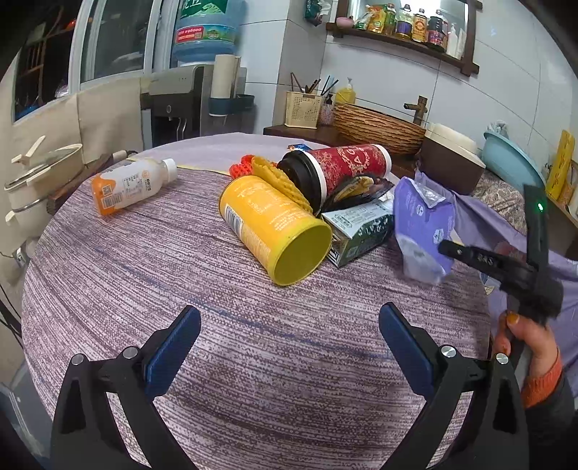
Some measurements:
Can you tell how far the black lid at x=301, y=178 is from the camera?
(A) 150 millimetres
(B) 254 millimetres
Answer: (B) 254 millimetres
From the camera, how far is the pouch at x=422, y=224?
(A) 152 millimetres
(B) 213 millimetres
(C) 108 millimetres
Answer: (B) 213 millimetres
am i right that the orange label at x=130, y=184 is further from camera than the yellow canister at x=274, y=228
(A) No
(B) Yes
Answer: (B) Yes
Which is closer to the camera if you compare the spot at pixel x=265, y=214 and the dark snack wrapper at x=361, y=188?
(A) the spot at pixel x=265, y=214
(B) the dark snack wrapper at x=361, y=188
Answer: (A) the spot at pixel x=265, y=214
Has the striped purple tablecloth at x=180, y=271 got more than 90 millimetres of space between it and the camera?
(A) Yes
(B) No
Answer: (A) Yes
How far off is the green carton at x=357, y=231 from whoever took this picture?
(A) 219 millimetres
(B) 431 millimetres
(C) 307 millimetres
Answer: (A) 219 millimetres
